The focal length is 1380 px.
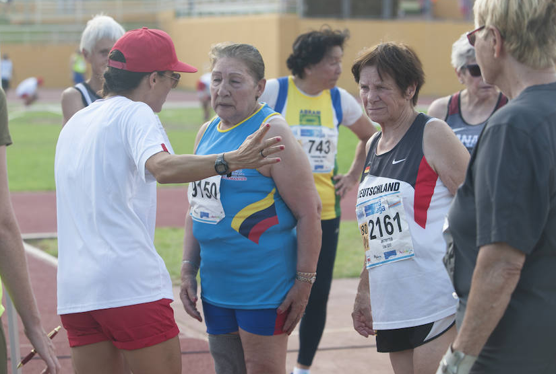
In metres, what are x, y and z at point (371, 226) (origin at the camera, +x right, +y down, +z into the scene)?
(0.42, 0.18, 6.20)

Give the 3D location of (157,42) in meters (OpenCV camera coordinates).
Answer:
(-0.52, -0.63, 5.98)

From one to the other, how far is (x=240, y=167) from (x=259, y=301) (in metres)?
1.35

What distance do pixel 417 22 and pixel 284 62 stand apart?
22.7 ft

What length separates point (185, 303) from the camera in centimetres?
731

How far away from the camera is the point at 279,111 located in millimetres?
9627

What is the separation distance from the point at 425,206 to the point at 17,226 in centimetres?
180

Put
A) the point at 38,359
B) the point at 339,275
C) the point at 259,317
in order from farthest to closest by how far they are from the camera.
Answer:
the point at 339,275
the point at 38,359
the point at 259,317

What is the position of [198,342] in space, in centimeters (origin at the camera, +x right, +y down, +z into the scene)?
(-62, 121, 1067)

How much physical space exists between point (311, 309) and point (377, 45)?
3111 millimetres

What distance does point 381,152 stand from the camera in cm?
646

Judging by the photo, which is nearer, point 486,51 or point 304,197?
point 486,51

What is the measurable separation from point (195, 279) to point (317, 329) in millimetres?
2012

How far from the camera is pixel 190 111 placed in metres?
53.1

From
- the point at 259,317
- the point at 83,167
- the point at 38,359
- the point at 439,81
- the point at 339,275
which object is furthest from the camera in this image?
the point at 439,81

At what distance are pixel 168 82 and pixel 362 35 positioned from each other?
6010 centimetres

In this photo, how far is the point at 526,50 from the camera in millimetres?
4158

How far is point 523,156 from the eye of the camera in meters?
3.92

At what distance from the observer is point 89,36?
8.87 metres

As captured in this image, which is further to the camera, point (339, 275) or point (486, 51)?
point (339, 275)

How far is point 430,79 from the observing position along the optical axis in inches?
2746

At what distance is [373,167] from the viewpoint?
641cm

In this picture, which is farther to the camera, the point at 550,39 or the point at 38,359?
the point at 38,359
